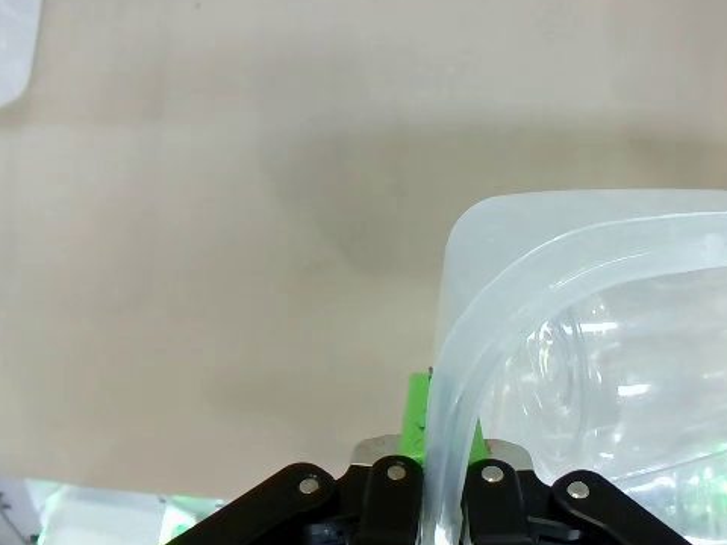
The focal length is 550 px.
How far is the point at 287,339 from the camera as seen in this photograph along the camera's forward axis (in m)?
0.345

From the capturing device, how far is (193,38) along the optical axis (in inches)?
11.08

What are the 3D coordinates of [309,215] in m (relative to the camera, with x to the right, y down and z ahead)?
(-0.032, -0.033, 0.320)

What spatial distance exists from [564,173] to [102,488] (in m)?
0.409

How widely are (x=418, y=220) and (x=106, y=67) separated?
208mm

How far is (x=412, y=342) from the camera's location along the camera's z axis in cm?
35.1

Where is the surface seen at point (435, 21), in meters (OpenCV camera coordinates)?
(0.039, -0.142, 0.286)

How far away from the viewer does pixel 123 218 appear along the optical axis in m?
0.312

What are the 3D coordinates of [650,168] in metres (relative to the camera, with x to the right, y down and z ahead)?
(0.187, -0.069, 0.321)

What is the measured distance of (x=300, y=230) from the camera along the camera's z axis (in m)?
0.322

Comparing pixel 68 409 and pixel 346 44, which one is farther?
pixel 68 409

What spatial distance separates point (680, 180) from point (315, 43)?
0.829ft

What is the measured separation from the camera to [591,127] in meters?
0.310

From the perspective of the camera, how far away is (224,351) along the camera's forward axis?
0.345 meters

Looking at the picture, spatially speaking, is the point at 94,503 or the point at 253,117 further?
the point at 94,503

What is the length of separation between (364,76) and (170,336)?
200mm

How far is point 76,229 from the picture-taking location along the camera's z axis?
1.024 ft

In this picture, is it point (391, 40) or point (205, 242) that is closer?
point (391, 40)

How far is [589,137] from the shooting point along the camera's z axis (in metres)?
0.313

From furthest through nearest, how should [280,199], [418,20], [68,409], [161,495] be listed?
[161,495], [68,409], [280,199], [418,20]

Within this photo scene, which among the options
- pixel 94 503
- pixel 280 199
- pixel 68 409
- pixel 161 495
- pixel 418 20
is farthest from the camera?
pixel 94 503

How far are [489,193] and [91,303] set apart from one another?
0.262 metres

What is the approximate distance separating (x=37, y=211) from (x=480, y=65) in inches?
11.26
